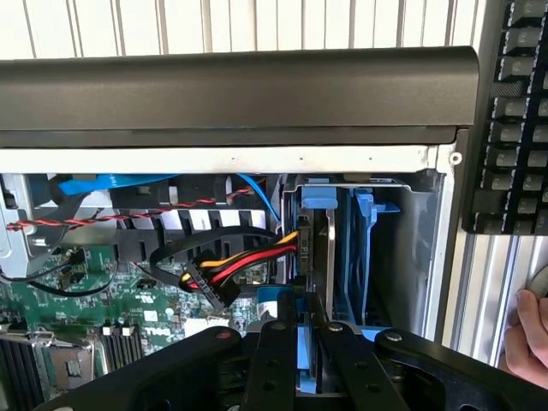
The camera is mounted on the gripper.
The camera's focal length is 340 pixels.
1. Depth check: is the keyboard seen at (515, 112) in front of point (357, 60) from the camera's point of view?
no
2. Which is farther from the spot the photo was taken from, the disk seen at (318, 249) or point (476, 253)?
point (476, 253)
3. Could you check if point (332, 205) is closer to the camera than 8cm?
no
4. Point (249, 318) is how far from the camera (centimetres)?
about 33.8cm
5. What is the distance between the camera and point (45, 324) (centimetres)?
about 36.1cm
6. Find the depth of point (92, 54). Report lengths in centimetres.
about 30.4cm
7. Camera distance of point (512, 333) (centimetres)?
about 33.4cm
